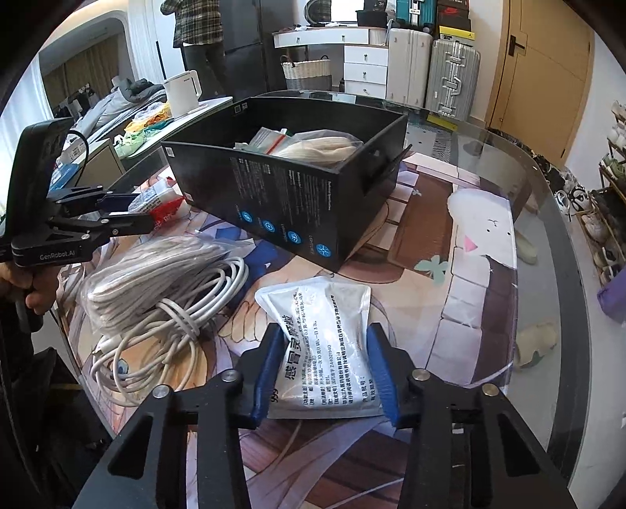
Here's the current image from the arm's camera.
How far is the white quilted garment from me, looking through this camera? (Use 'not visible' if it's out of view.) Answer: not visible
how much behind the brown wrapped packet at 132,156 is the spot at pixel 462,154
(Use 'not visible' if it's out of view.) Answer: not visible
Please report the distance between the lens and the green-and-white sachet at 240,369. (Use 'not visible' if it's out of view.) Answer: not visible
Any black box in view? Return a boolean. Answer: true
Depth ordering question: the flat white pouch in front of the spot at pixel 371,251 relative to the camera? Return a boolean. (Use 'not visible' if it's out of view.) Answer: true
